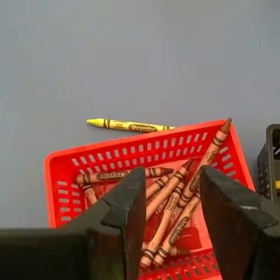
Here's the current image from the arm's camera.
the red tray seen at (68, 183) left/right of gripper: Left
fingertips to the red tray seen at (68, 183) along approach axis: 9.1 cm
